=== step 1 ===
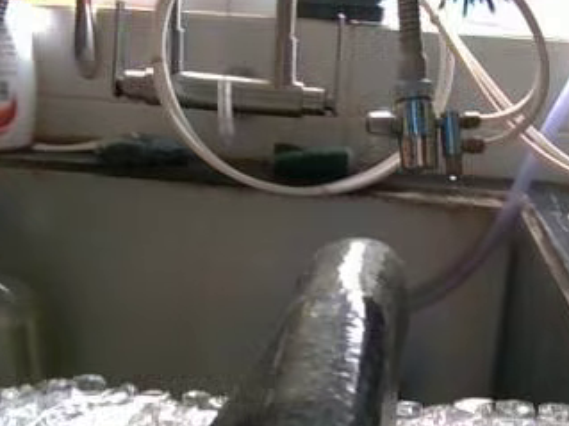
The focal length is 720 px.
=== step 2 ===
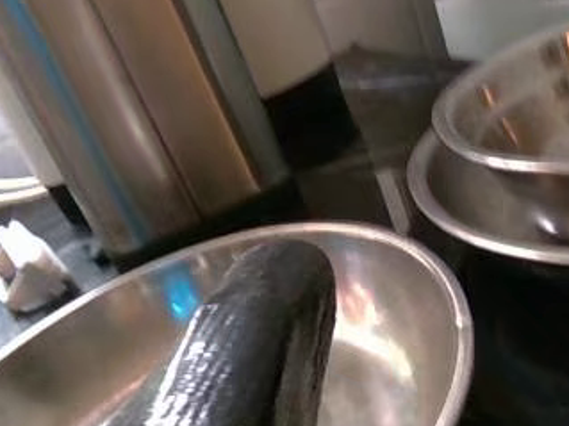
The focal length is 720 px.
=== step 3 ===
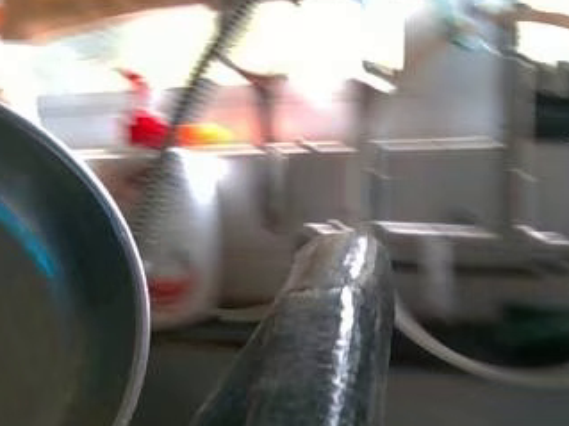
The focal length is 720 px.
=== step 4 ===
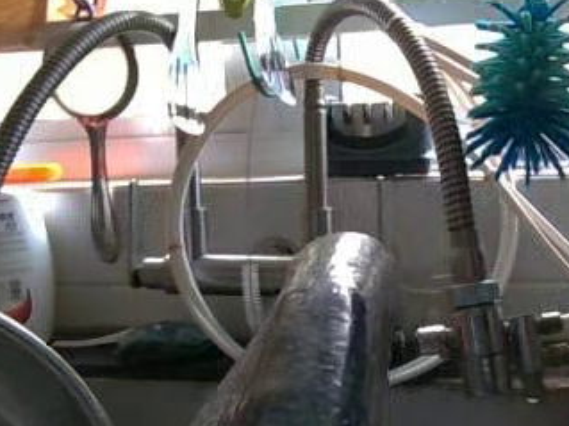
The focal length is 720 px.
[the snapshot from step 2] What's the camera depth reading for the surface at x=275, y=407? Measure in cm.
Roughly 6.4 cm
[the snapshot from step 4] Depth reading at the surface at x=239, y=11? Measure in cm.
Roughly 47.5 cm
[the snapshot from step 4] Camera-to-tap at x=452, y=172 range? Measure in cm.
Roughly 33.0 cm
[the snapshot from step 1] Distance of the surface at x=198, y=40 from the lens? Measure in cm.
Roughly 65.1 cm
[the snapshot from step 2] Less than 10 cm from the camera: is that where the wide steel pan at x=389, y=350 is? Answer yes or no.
No
